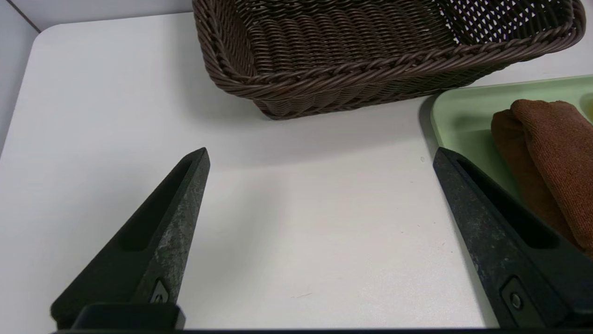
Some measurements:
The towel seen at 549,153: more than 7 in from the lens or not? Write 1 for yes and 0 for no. 1
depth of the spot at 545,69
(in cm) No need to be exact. 34 cm, roughly.
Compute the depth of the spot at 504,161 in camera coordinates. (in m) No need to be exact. Close to 0.29 m.
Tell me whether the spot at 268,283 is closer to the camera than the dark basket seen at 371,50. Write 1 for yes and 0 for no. 1
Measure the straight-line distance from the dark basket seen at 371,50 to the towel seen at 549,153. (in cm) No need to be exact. roughly 19 cm
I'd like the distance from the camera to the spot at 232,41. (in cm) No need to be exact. About 27 cm from the camera.
